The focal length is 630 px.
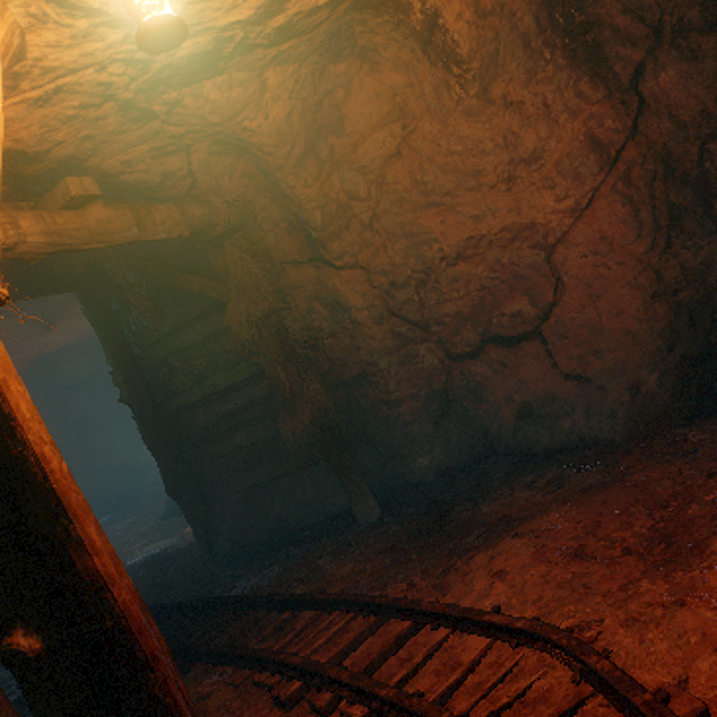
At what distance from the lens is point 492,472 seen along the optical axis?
700cm

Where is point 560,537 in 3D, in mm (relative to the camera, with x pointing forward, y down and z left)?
(4302, 1261, -1433)

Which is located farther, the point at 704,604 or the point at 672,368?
the point at 672,368

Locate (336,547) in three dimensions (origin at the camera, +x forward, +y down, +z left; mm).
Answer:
(6819, 2060, 215)

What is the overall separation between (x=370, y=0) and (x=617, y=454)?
4499mm

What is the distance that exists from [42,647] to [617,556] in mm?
3188

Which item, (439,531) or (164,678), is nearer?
(164,678)

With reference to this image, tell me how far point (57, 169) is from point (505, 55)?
421cm

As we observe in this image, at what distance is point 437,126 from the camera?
244 inches

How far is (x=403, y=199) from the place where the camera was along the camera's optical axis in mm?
6718

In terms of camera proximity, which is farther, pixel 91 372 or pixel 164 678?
pixel 91 372

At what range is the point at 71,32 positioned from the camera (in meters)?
4.19

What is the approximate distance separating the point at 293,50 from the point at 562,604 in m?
5.02

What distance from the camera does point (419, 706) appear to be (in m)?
3.14

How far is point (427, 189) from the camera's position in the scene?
6524 mm

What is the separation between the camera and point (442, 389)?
7.55 meters

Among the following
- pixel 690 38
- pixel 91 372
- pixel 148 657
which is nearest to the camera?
pixel 148 657

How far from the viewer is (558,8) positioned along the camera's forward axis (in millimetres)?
5702

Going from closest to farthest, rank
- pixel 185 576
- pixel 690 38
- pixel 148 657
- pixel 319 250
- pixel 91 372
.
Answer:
1. pixel 148 657
2. pixel 690 38
3. pixel 319 250
4. pixel 185 576
5. pixel 91 372

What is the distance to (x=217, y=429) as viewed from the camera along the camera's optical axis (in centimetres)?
861

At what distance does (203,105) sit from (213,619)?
4.88 meters

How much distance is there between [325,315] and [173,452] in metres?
3.06

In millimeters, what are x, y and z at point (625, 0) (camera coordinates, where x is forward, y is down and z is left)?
(5536, -3176, -2392)
